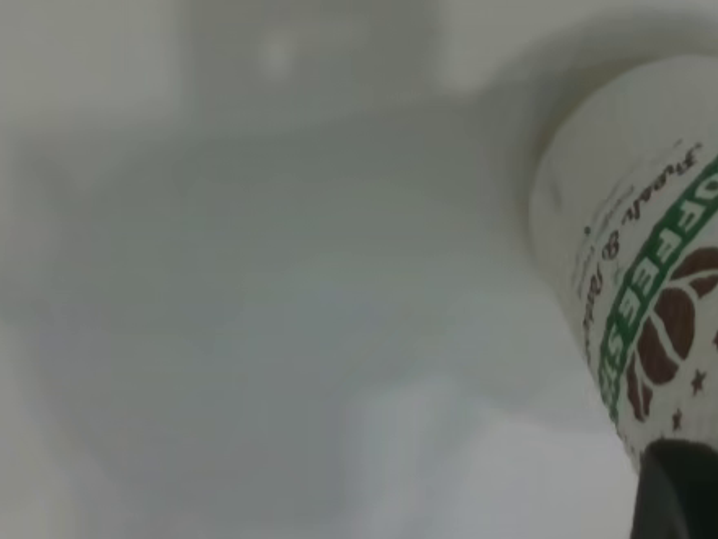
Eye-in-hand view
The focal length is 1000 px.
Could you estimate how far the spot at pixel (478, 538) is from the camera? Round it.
25 cm.
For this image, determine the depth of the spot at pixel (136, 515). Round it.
24 cm.
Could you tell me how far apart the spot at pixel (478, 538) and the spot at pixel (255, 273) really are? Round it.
9 cm.
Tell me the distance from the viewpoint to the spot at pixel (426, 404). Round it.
24 cm.
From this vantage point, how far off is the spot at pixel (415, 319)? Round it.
23 cm.
